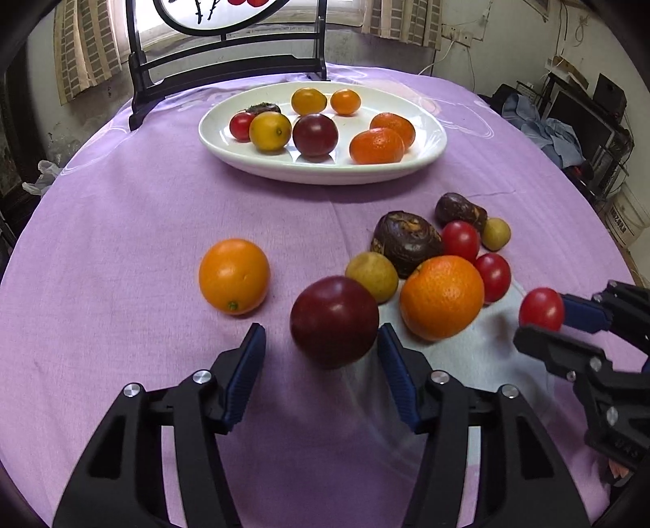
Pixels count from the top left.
Q1. closest to cam between the white oval plate at [427, 156] and the small orange at [233, 276]?
A1. The small orange

Q2. Estimate depth: the dark red plum at [333, 320]. Round it.
A2. Roughly 10cm

Q3. Camera-to-spot at pixel [422, 275] range? Round it.
A3. Roughly 11cm

Q4. How far off is the spot at pixel [286, 467] from whoever took this picture? Round it.
A4. Roughly 9cm

Q5. Relative to the camera, is the spot at pixel [173, 394] farther off than the spot at pixel [246, 360]? True or false?
A5. False

Q6. Straight-line distance, the small orange at [233, 276] to the dark red plum at [333, 320]? Round it.
A6. Roughly 5cm

Q7. Order the spot at pixel [505, 299] and the spot at pixel [310, 343] by distance to the camera: which is closest?
A7. The spot at pixel [310, 343]

